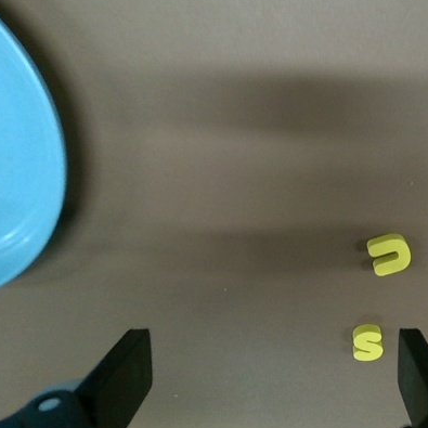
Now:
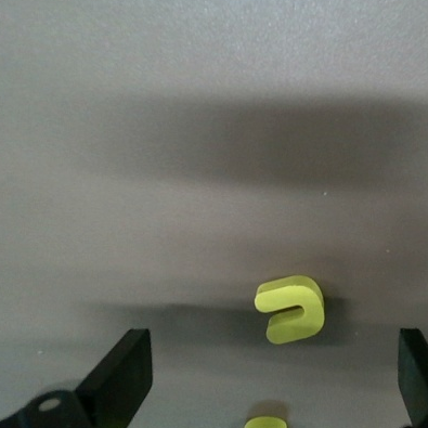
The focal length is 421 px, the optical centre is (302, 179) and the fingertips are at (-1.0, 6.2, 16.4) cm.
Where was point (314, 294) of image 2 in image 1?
[404, 243]
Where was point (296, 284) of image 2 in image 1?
[392, 238]
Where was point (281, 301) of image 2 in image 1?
[385, 249]
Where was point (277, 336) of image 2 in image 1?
[381, 271]
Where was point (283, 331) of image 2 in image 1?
[385, 267]
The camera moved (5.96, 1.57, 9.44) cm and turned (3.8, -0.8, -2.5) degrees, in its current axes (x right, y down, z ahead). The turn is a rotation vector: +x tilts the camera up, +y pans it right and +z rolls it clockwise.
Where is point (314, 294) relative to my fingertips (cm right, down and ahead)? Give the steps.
Same point in image 1: (404, 243)
Lens distortion: small
Corrected for the turn = (404, 243) rotated by (-3.8, 0.8, 2.5) degrees = (408, 277)
Parallax in x = 408 - 314 = 94 px
Pixels from centre = 408 - 302 = 106 px
Depth = (focal length * move right - pixels from centre * move ahead) / parallax = (421 * 5.96 - 106 * 9.44) / 94 = (2509.16 - 1000.64) / 94 = 1508.52 / 94 = 16.0 cm
Right of the camera = (x - centre x) * depth / focal length = (314 - 302) * 16.0 / 421 = 0.5 cm
Down from the camera = (y - centre y) * depth / focal length = (294 - 179) * 16.0 / 421 = 4.4 cm
Offset = (right, down, depth) - fingertips = (0.5, 4.4, 16.0) - (-1.0, 6.2, 16.4) = (1.5, -1.8, -0.4) cm
Would the fingertips close on that exact spot? no
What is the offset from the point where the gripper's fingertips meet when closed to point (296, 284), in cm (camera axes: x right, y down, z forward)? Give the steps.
Same point in image 1: (392, 238)
Lens distortion: small
Corrected for the turn = (392, 238) rotated by (-3.8, 0.8, 2.5) degrees = (396, 271)
Parallax in x = 396 - 296 = 100 px
Pixels from centre = 396 - 302 = 94 px
Depth = (focal length * move right - pixels from centre * move ahead) / parallax = (421 * 5.96 - 94 * 9.44) / 100 = (2509.16 - 887.36) / 100 = 1621.8 / 100 = 16.2 cm
Right of the camera = (x - centre x) * depth / focal length = (296 - 302) * 16.2 / 421 = -0.2 cm
Down from the camera = (y - centre y) * depth / focal length = (284 - 179) * 16.2 / 421 = 4.0 cm
Offset = (right, down, depth) - fingertips = (-0.2, 4.0, 16.2) - (-1.0, 6.2, 16.4) = (0.8, -2.2, -0.2) cm
Would the fingertips close on that exact spot? no
